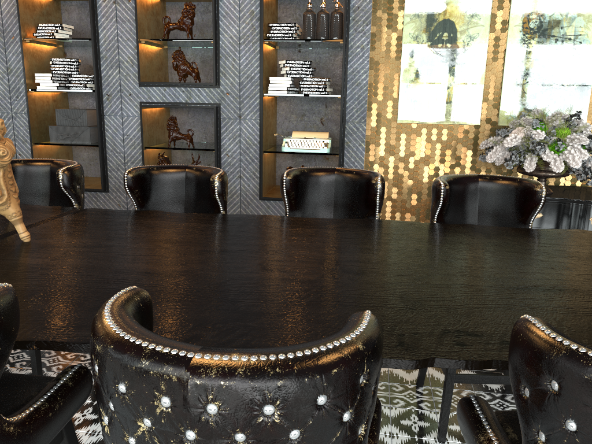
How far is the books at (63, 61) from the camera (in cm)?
479.4
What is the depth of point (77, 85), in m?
4.79
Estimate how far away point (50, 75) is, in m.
4.80
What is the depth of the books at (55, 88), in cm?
483.0
